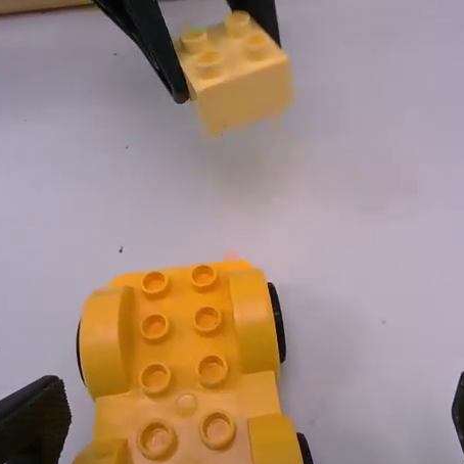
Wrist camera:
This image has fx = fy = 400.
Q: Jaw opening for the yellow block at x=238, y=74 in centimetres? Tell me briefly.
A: Somewhere near 3 cm.
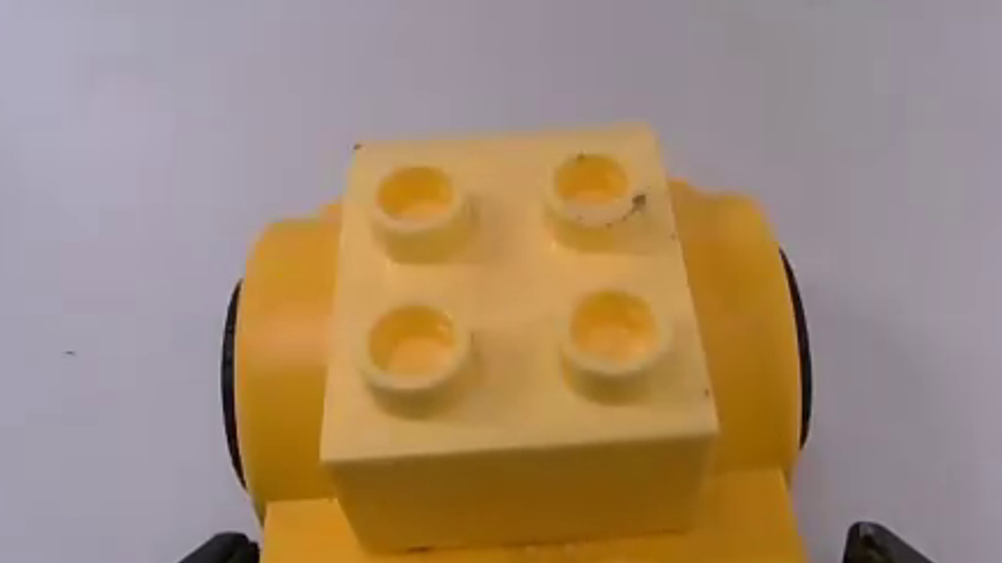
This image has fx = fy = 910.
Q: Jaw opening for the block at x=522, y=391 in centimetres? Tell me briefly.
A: Somewhere near 3 cm.
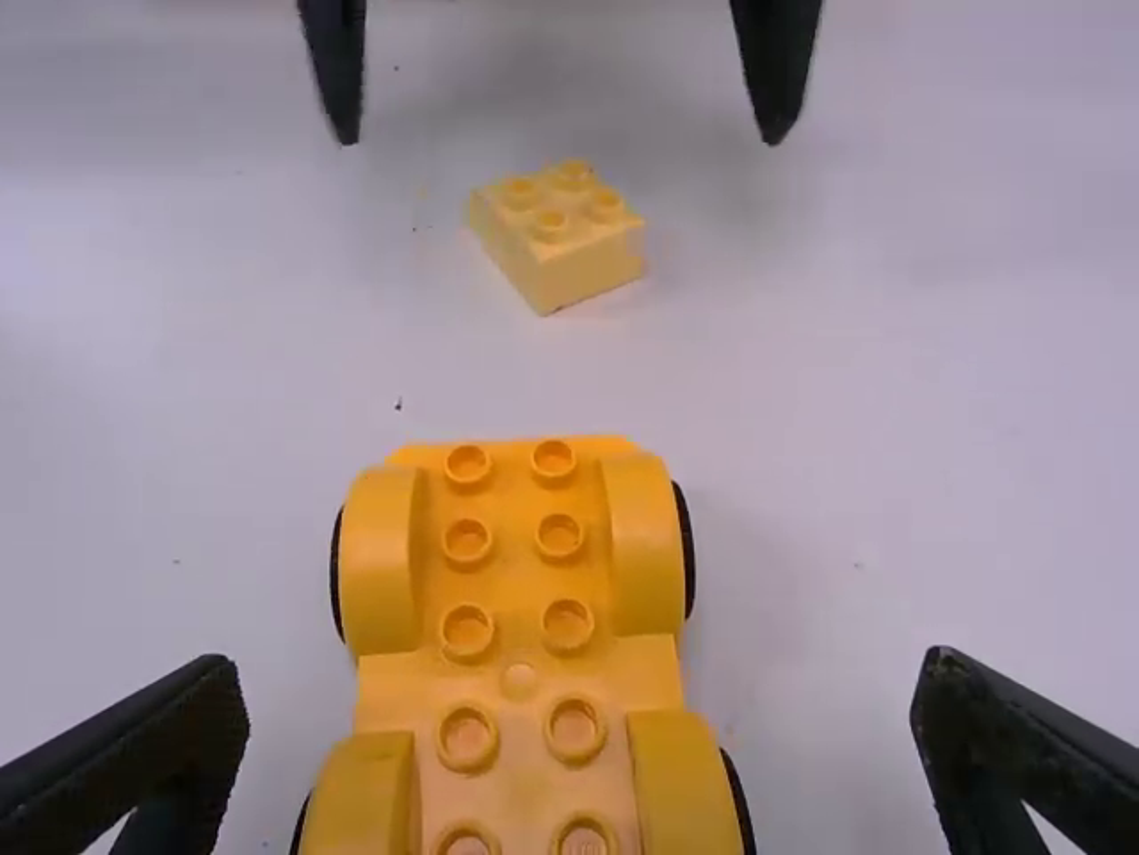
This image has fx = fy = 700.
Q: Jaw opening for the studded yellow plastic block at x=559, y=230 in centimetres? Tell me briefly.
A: Somewhere near 4 cm.
